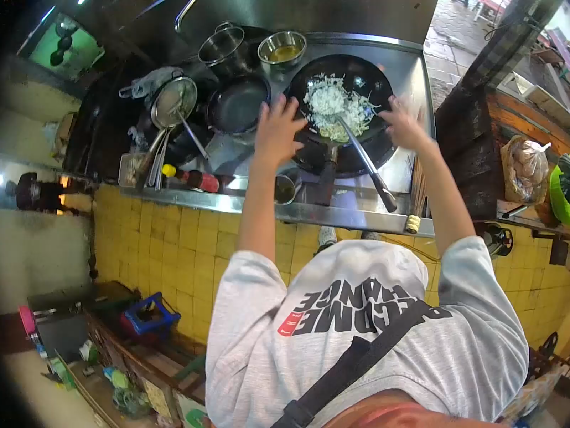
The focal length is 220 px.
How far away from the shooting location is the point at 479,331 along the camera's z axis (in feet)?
0.473

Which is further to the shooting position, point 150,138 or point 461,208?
point 150,138

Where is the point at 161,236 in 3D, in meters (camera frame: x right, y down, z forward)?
(-1.108, 0.199, 1.728)

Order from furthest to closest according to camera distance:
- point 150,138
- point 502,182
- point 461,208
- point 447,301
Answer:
point 150,138
point 502,182
point 461,208
point 447,301

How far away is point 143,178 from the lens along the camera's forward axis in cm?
77.8

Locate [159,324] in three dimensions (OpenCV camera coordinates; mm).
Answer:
(-1022, 873, 1380)

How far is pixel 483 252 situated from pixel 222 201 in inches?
33.19

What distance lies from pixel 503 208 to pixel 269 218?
746 mm

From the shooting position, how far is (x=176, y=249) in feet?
5.372

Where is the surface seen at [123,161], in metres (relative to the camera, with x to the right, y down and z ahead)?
(-0.873, -0.270, 0.913)

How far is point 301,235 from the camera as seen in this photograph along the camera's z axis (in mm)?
1413

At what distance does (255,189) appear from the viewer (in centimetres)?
38.9

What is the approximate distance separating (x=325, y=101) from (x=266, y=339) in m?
0.725

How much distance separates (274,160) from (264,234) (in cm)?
13.3

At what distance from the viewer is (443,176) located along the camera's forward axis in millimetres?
312

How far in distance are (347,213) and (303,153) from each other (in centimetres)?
24.7

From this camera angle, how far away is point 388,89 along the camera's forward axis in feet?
1.878

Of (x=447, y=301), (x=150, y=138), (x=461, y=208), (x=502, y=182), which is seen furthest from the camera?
(x=150, y=138)

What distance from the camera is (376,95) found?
2.006 feet

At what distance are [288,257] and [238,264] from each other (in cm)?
112.4

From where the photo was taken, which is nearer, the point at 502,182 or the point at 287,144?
the point at 287,144

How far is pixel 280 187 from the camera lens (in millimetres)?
753
